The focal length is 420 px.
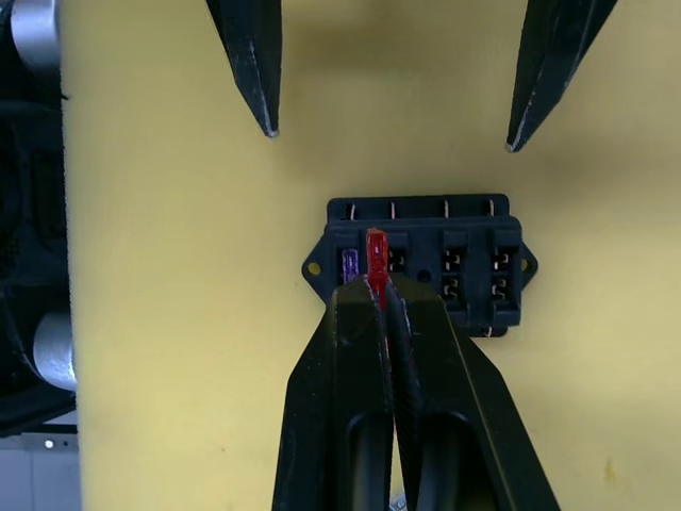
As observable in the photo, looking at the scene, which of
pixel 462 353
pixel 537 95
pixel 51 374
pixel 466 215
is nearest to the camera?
pixel 462 353

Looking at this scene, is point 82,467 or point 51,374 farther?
point 51,374

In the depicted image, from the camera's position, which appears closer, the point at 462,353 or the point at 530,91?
the point at 462,353

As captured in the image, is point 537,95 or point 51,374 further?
point 51,374

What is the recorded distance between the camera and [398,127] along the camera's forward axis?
0.485ft

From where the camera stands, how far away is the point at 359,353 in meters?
0.065

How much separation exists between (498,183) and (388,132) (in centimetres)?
4.3

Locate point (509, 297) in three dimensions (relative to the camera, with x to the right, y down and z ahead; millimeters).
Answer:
(52, 14, 129)

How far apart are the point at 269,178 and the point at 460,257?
7.3 cm

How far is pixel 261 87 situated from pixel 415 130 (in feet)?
0.200

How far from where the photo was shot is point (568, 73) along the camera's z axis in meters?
0.097

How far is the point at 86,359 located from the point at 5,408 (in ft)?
1.016

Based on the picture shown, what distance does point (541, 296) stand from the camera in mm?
151

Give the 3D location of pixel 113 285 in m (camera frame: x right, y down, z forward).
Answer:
(-0.091, 0.013, 0.165)

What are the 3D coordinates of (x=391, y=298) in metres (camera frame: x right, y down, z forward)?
(0.010, 0.009, 0.084)

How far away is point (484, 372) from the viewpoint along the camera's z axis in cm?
6.5

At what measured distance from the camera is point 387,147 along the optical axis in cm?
14.9

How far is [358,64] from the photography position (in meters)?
0.144

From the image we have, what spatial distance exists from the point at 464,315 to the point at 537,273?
42mm

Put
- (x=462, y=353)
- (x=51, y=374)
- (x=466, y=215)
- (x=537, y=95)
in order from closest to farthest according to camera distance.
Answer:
1. (x=462, y=353)
2. (x=537, y=95)
3. (x=466, y=215)
4. (x=51, y=374)

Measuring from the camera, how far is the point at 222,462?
0.544 feet

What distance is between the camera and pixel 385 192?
0.153 metres

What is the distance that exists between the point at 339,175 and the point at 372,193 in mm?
14
